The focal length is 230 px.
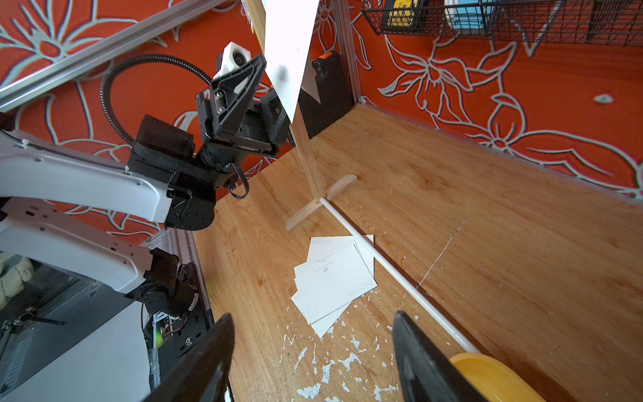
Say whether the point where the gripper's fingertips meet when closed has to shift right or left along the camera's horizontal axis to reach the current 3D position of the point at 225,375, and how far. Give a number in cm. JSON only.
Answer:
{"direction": "left", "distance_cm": 3.2}

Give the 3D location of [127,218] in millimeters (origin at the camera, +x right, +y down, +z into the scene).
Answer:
(-554, 63, 664)

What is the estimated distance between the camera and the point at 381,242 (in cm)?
47.1

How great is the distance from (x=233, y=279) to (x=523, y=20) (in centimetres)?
72.9

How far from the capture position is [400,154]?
0.618m

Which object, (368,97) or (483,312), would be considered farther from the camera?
(368,97)

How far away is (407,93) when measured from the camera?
2.245 ft

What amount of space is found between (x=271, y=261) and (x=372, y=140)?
0.441m

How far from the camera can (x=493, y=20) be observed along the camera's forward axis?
0.317 meters

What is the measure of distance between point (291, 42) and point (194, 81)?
50.1cm

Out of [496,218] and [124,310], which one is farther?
[124,310]

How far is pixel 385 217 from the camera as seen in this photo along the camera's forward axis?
0.507 metres

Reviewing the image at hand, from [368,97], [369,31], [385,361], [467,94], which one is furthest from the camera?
[368,97]

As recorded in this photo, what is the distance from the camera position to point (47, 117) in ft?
1.585

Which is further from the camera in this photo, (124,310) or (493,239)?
(124,310)

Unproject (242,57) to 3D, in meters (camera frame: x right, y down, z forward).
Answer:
(-0.097, -0.175, 0.305)

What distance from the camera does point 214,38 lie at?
22.70 inches

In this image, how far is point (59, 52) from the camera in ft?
1.480

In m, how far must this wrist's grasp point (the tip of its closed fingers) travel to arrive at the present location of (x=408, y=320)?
0.037

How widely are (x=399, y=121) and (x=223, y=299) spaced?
672 millimetres

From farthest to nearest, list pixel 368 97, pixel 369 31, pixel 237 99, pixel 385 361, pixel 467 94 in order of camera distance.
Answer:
1. pixel 368 97
2. pixel 369 31
3. pixel 467 94
4. pixel 385 361
5. pixel 237 99

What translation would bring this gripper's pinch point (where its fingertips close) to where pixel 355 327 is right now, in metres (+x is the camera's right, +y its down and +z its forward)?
(0.070, 0.159, 0.290)

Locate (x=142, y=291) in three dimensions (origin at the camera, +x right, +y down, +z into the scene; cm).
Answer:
(-30.4, 15.9, 39.8)

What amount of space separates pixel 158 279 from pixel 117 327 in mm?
280

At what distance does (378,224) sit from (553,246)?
0.286 m

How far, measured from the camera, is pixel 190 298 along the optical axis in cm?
48.8

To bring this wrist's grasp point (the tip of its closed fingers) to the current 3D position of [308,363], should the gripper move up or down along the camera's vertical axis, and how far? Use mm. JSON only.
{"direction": "down", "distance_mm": 208}
